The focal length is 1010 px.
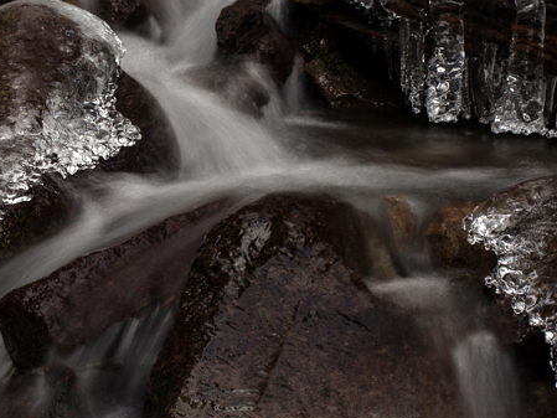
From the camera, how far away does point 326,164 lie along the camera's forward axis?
215 inches

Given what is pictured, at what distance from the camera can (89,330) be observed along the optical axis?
3.77m

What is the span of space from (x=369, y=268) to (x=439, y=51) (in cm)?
220

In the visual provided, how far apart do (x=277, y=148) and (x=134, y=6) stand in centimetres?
175

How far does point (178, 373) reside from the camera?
135 inches

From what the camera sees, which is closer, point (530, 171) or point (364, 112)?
point (530, 171)

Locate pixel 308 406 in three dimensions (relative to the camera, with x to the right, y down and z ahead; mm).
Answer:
(90, 648, 3384)

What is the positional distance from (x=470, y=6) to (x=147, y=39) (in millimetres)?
2181

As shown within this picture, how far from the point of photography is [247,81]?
632cm

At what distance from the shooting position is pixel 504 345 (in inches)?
151

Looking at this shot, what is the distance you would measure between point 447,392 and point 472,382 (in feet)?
0.46

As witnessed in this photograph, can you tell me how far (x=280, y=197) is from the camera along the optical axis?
397 cm

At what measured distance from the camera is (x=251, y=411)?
10.9 ft

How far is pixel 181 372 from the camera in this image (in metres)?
3.42

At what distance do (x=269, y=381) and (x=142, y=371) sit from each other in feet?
1.92

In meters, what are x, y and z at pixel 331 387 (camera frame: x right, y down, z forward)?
(0.17, 0.60, 3.45)

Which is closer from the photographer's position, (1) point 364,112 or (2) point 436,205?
(2) point 436,205

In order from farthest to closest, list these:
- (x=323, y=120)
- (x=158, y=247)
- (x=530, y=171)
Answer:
1. (x=323, y=120)
2. (x=530, y=171)
3. (x=158, y=247)

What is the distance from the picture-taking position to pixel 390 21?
616 cm

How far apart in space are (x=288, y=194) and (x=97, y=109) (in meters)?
1.48

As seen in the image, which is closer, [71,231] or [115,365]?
[115,365]

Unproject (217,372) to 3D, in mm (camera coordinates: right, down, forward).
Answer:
(-207, 547, 3390)

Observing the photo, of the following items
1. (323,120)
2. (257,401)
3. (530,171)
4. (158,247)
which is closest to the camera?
(257,401)
